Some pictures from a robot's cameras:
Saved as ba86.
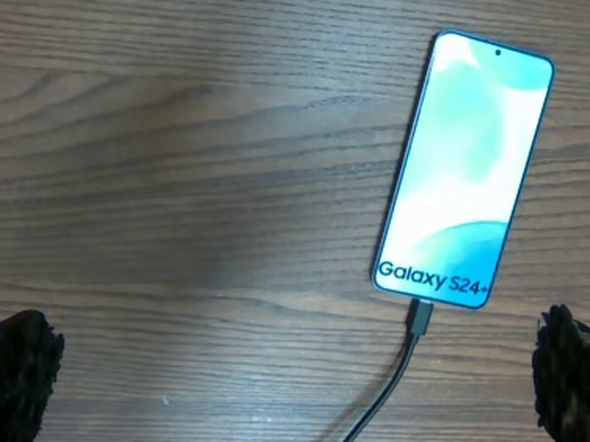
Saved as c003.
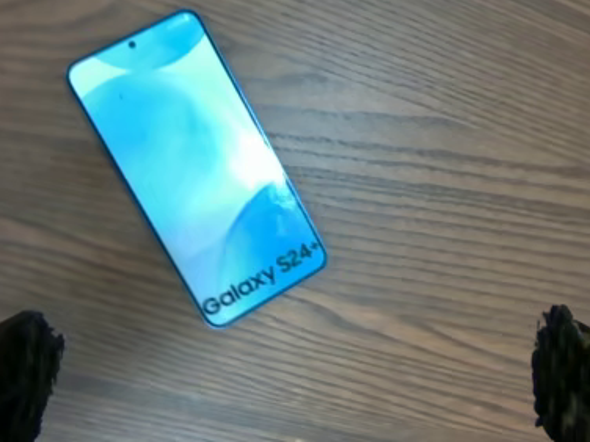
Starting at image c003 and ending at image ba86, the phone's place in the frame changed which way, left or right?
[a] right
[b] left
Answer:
a
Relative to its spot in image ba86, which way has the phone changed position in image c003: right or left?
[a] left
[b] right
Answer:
a
